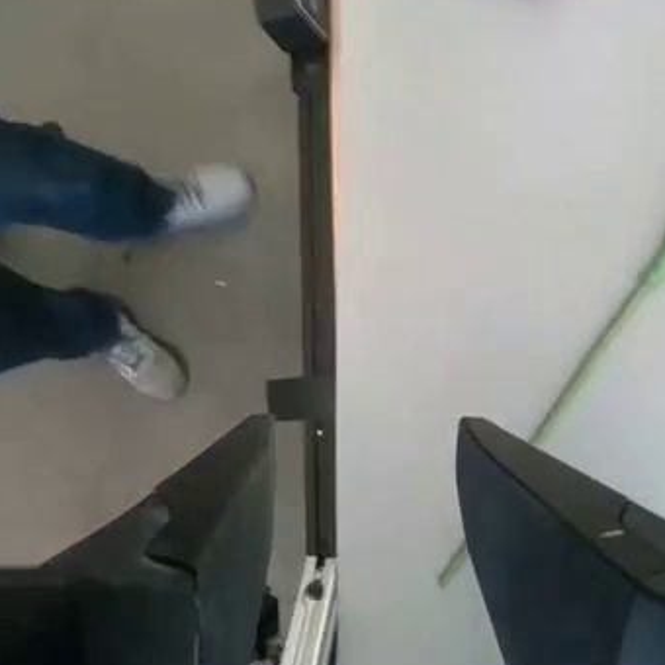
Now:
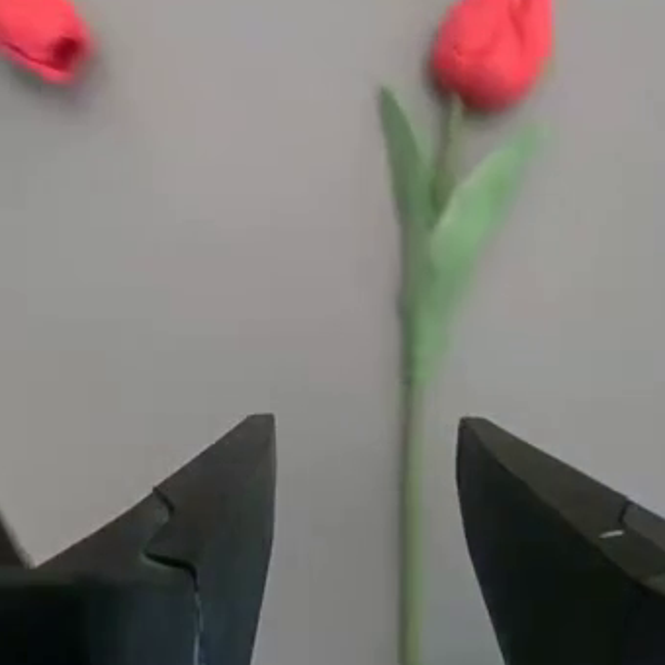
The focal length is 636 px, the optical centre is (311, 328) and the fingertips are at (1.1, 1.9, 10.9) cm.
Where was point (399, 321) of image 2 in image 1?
[661, 240]
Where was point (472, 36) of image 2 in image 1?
out of view
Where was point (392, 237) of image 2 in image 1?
out of view
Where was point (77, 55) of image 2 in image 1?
out of view
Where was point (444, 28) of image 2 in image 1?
out of view
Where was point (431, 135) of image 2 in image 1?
out of view
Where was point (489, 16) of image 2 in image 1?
out of view
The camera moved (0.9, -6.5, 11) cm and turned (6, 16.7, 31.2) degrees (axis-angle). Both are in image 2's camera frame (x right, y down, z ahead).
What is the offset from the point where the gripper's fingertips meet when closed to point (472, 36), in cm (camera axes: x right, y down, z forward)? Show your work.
Same point in image 1: out of view, so can't triangulate
Depth by eye ≈ 21.1 cm
Right of the camera = (x - centre x) * depth / focal length = (472 - 311) * 21.1 / 636 = 5.3 cm
Down from the camera = (y - centre y) * depth / focal length = (36 - 328) * 21.1 / 636 = -9.7 cm
Offset = (right, down, depth) - fingertips = (5.3, -9.7, 21.1) - (1.1, 1.9, 10.9) = (4.2, -11.6, 10.2) cm
Between the fingers? no
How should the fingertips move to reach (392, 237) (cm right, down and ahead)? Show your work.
Same point in image 1: out of view, so can't triangulate
Depth by eye ≈ 23.0 cm
Right of the camera = (x - centre x) * depth / focal length = (392 - 311) * 23.0 / 636 = 2.9 cm
Down from the camera = (y - centre y) * depth / focal length = (237 - 328) * 23.0 / 636 = -3.3 cm
Offset = (right, down, depth) - fingertips = (2.9, -3.3, 23.0) - (1.1, 1.9, 10.9) = (1.8, -5.2, 12.1) cm
Between the fingers? no
